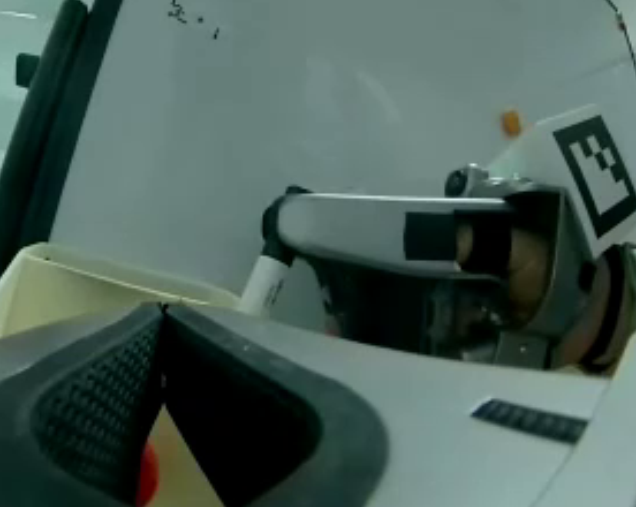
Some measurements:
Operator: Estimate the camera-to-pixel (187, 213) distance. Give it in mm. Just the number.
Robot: 221
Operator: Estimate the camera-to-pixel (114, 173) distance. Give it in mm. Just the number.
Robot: 192
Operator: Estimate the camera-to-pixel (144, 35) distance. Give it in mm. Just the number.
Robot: 192
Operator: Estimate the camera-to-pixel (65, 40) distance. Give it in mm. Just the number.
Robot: 156
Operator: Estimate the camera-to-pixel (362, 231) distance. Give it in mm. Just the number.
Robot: 164
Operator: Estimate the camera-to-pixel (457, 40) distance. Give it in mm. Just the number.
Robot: 374
